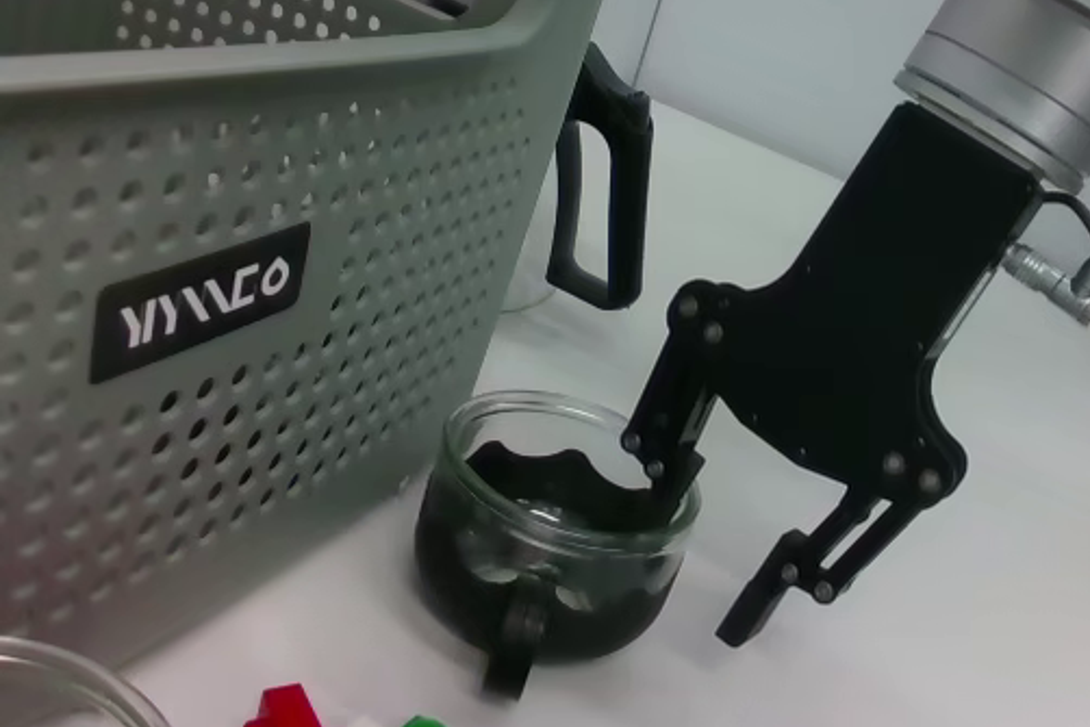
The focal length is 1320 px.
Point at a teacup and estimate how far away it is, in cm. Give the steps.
Pixel: (554, 534)
Edges: (422, 510), (669, 587)
Size in the image = √((669 - 422)² + (587 - 510)²) = 259 px
Real size ≈ 7.2 cm
Distance from the camera = focal length × real size / size in the image = 1320 × 7.2 / 259 = 36.7 cm
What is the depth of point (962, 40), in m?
0.318
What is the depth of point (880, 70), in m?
0.944
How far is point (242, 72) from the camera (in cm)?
24.5
